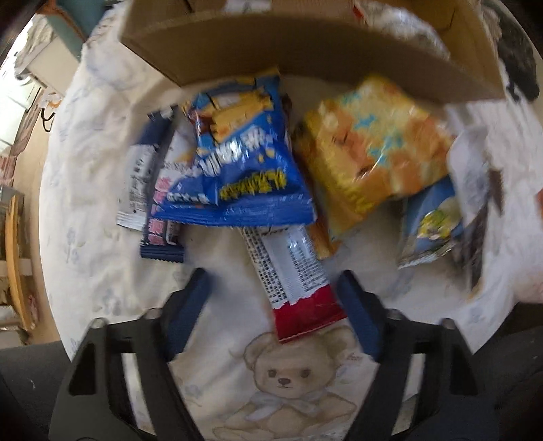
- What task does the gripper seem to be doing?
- Picking up packaged snacks
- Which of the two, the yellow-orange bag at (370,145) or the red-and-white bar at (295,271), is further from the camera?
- the red-and-white bar
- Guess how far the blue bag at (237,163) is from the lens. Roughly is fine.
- 81 millimetres
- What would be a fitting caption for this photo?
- A robot gripper reaches toward a pile of wrapped snacks beside a cardboard box.
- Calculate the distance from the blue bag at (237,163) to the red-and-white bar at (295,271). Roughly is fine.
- 63 millimetres
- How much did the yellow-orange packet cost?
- Can't tell from the photo
